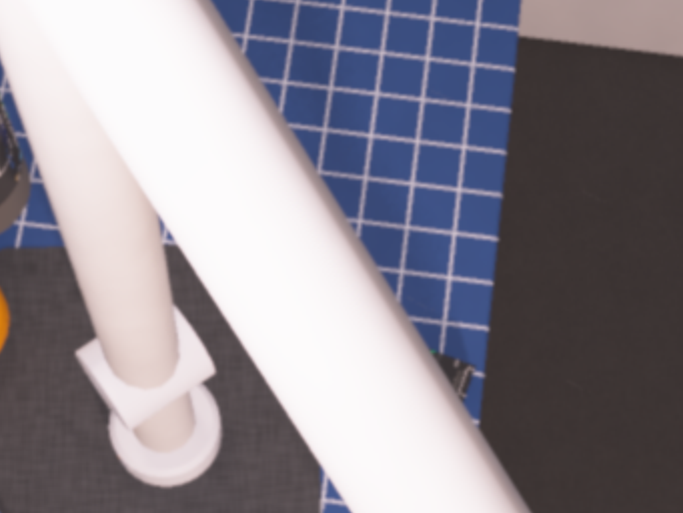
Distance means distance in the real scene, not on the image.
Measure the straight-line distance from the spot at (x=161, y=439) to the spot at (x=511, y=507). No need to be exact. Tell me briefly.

It's about 612 millimeters.

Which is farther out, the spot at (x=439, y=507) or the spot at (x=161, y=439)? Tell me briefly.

The farther one is the spot at (x=161, y=439).

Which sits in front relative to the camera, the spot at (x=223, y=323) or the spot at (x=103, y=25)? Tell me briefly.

The spot at (x=103, y=25) is nearer.

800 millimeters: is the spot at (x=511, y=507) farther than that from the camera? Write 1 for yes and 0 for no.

0

